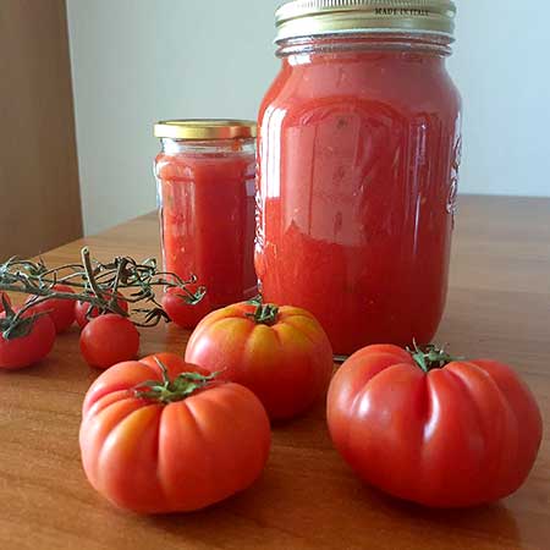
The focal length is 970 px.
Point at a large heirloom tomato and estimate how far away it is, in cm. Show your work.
Location: (433, 424)
Edge pixels: (328, 397), (535, 451)
Span in pixels = sqrt((535 - 328)^2 + (451 - 397)^2) = 214 px
Physical span: about 9.0 cm
Distance from the camera = focal length * physical span / span in pixels = 970 * 9.0 / 214 = 40.8 cm
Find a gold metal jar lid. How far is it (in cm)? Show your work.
Location: (205, 128)
Edge pixels: (154, 128), (256, 128)
Span in pixels = 256 - 154 = 102 px
Physical span: about 6.1 cm
Distance from the camera = focal length * physical span / span in pixels = 970 * 6.1 / 102 = 58.0 cm
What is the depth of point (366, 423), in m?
0.414
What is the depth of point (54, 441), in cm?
46.4
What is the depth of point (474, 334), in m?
0.602
